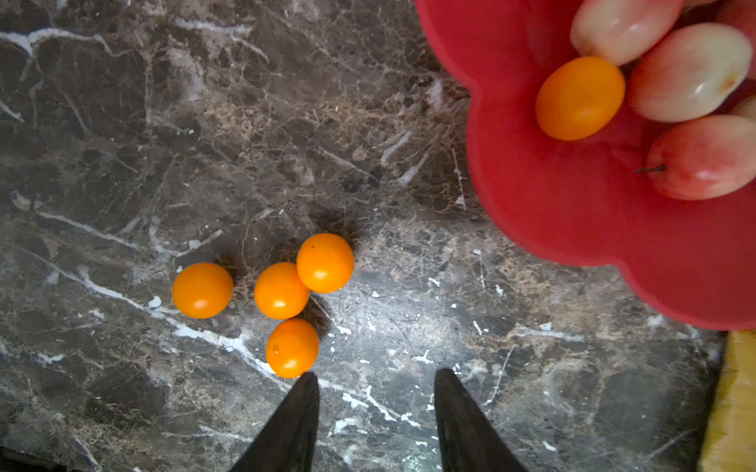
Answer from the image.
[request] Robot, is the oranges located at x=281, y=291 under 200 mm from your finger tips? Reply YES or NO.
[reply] YES
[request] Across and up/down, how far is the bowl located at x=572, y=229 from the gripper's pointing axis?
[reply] right by 86 mm and up by 38 mm
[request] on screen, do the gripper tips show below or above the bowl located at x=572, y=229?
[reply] below
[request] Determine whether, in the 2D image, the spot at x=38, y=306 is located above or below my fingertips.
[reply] above
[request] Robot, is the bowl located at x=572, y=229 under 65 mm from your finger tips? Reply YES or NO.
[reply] NO
